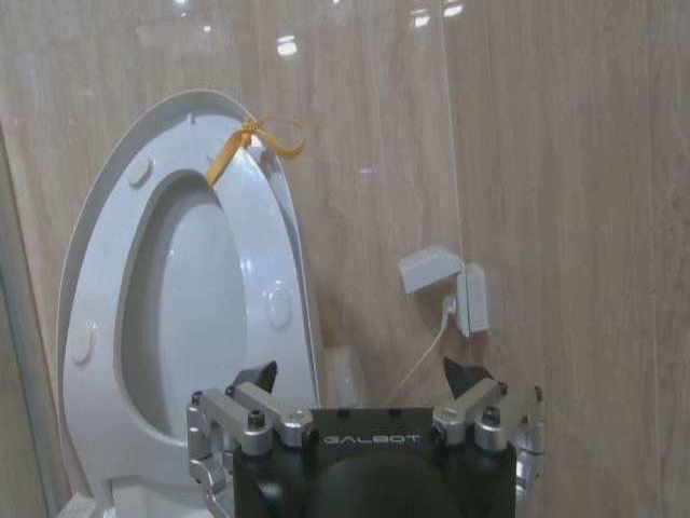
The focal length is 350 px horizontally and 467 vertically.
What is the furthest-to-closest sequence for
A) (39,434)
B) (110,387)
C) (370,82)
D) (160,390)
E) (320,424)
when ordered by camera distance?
1. (39,434)
2. (370,82)
3. (160,390)
4. (110,387)
5. (320,424)

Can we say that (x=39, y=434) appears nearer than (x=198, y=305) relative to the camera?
No

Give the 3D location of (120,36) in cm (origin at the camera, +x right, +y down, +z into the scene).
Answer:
(-54.0, -40.2, 80.8)

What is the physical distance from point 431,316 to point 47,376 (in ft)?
3.253

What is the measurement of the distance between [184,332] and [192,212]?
14.5 cm

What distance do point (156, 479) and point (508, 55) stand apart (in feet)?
2.217

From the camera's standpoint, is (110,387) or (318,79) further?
(318,79)

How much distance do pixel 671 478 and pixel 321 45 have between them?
30.66 inches

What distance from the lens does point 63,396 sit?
1.631 ft

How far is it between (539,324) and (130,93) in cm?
92.3

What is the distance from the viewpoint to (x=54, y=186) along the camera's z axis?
850mm

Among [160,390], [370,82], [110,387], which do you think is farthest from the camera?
[370,82]

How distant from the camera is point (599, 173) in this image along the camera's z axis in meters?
0.315

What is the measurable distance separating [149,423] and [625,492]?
1.967 feet

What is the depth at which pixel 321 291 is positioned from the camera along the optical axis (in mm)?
835

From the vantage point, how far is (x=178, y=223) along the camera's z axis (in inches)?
21.86

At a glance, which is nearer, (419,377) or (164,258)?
(164,258)

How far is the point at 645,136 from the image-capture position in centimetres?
26.2

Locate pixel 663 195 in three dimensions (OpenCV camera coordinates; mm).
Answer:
(228, -38, 252)

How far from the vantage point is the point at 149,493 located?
0.522 m

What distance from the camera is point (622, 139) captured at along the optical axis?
28.6 cm

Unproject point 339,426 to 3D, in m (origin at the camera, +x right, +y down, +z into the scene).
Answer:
(-0.004, 0.048, 0.138)

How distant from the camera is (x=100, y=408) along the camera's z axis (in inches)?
19.33
